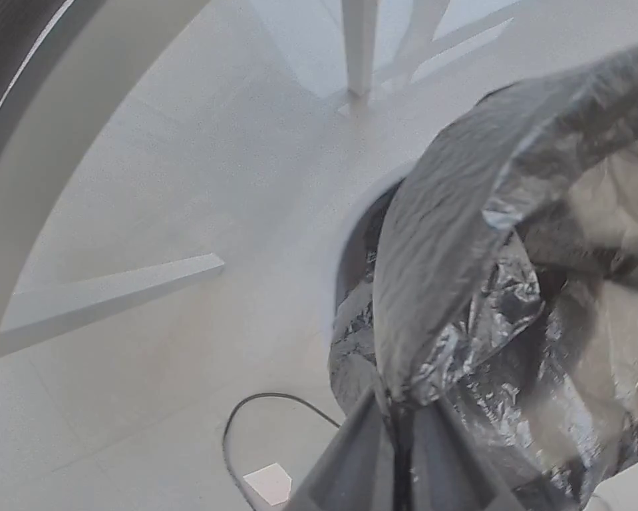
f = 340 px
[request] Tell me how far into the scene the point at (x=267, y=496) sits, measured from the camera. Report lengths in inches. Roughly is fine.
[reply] Somewhere near 21 in.
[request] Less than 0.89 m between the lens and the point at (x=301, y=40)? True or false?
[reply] true
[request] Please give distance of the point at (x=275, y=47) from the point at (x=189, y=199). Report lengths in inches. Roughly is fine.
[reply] Best guess: 10 in.
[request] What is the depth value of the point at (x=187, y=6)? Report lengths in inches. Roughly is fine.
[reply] 5 in.
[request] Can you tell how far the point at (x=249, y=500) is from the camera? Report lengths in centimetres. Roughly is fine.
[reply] Estimated at 55 cm.
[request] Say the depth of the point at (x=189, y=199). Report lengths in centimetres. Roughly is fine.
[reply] Depth: 50 cm.
